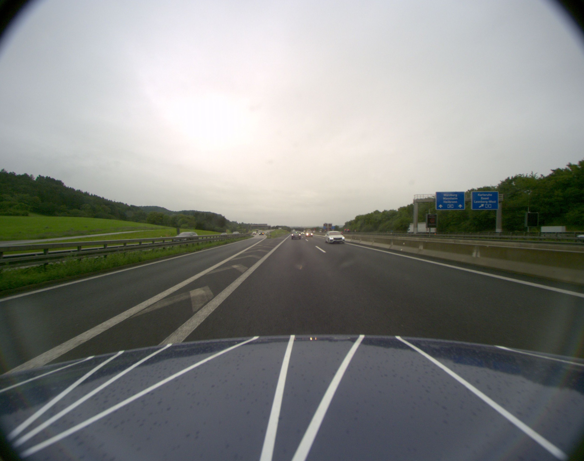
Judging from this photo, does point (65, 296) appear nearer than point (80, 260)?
Yes

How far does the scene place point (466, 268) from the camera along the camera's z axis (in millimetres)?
8205

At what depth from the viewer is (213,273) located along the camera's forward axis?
8.46m

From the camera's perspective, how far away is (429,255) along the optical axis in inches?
418

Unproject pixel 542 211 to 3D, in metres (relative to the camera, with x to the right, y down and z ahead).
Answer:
(44.67, -3.82, 36.68)

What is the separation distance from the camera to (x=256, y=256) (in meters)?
14.0

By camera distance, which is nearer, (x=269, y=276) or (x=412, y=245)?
(x=269, y=276)

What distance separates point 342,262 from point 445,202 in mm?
40372

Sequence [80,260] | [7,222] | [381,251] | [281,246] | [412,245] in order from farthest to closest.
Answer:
[7,222] → [281,246] → [381,251] → [412,245] → [80,260]

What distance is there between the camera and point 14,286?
20.3 feet

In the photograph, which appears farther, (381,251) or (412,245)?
(381,251)

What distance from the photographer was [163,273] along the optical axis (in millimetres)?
8874

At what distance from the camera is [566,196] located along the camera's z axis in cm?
3532

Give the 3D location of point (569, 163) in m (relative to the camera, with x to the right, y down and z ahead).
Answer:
(49.81, -12.43, 36.95)

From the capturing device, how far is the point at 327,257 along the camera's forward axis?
12.2 meters

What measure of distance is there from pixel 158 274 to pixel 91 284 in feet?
6.63

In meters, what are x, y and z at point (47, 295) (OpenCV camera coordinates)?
(-7.17, 1.83, 5.98)

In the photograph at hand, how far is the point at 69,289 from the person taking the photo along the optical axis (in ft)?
22.0

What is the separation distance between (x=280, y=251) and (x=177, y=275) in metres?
8.93

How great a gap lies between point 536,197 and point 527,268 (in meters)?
52.1

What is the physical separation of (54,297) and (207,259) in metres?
7.50

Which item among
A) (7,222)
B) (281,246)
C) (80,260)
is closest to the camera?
(80,260)

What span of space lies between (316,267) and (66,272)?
981 centimetres
